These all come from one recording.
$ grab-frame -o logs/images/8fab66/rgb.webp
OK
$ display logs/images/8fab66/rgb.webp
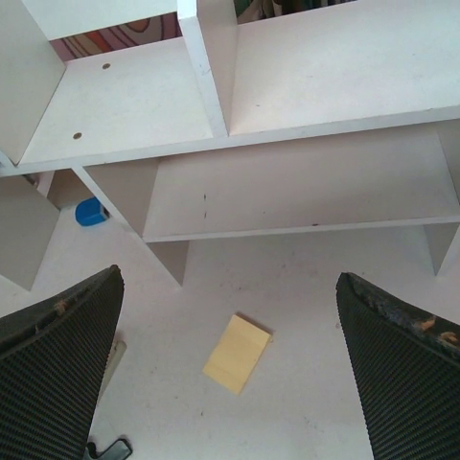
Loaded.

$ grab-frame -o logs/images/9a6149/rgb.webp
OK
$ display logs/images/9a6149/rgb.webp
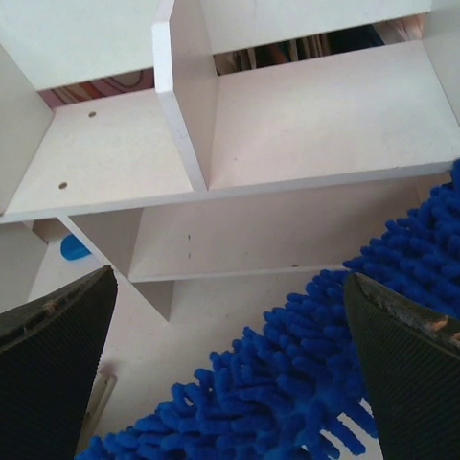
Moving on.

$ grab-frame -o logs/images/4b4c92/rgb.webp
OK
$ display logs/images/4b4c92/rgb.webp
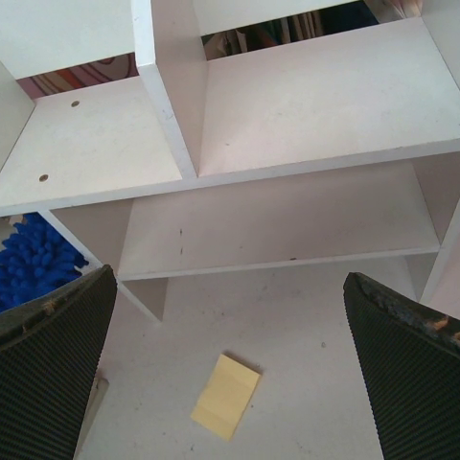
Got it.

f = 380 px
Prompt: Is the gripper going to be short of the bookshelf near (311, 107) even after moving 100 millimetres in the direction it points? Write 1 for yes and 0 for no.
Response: 1

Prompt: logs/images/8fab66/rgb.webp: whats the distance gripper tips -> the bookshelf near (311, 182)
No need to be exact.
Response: 263 millimetres

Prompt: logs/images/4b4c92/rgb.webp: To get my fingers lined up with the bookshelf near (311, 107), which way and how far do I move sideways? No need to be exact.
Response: 57 millimetres to the right

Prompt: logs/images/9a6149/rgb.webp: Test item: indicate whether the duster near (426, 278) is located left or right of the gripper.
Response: Right

